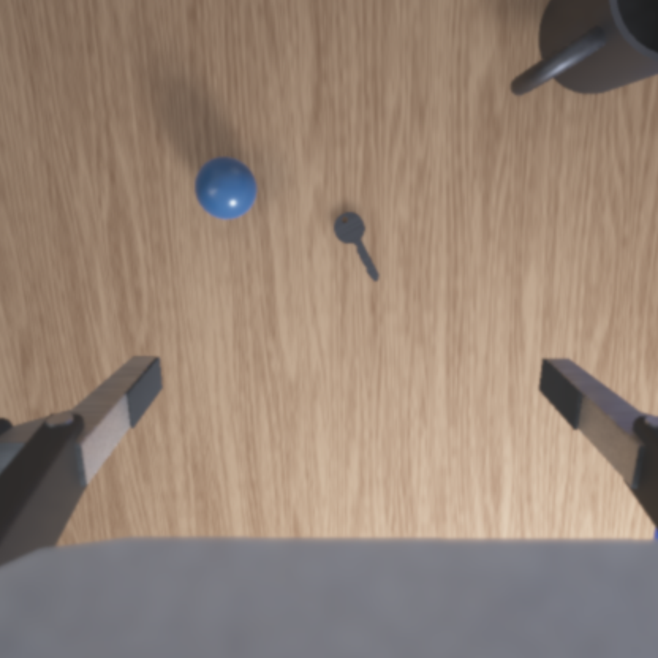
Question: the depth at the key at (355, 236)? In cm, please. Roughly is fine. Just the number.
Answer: 34

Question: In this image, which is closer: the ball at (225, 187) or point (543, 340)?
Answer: ball at (225, 187)

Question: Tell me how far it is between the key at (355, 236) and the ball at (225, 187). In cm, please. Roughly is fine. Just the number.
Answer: 9

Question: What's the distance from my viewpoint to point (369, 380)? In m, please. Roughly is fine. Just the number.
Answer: 0.37

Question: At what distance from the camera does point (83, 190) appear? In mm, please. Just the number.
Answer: 343

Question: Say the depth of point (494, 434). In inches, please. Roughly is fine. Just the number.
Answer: 15

